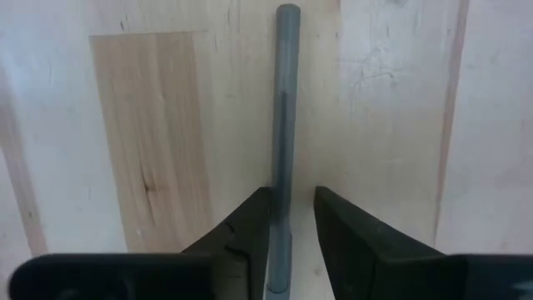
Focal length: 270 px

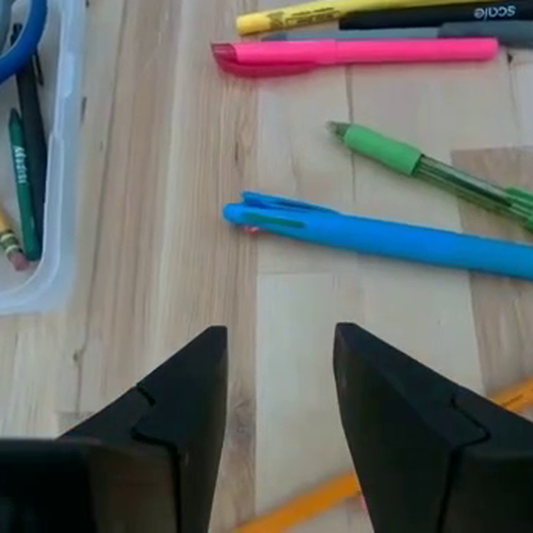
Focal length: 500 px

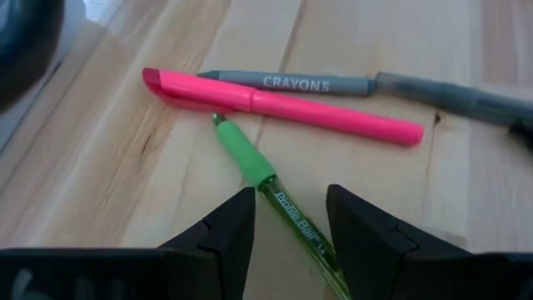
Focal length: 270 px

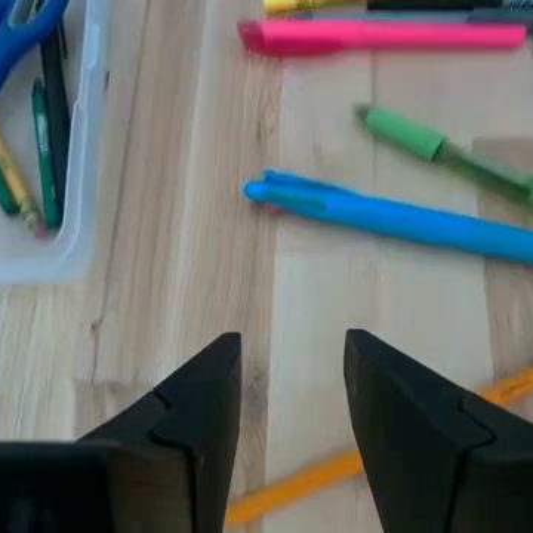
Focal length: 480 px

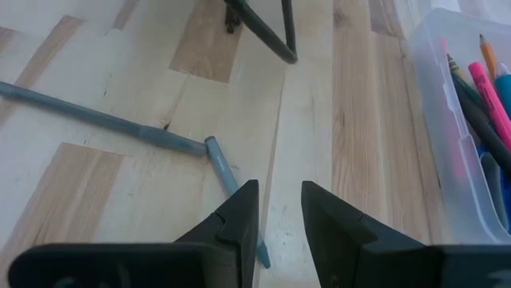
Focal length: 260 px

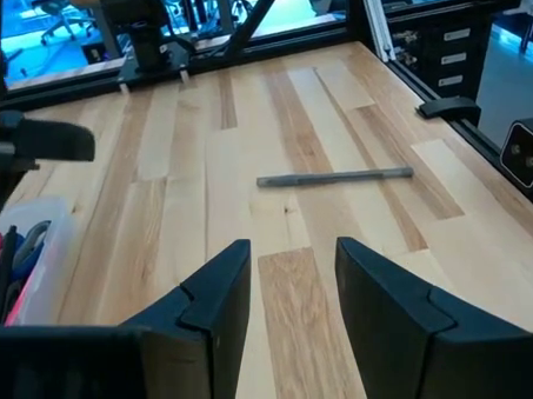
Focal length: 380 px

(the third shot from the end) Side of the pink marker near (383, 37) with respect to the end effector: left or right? right
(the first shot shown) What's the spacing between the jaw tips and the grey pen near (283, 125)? about 1.2 inches
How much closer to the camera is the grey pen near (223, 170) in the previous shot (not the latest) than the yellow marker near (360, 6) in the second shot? 3.3 inches
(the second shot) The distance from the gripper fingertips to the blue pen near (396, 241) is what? about 4.4 inches
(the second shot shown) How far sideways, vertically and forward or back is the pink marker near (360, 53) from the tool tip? right 1.9 inches; up 2.8 inches; forward 6.6 inches
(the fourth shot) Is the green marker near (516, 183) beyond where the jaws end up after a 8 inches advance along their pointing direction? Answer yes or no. no
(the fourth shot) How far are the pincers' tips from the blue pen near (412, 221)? about 4.4 inches
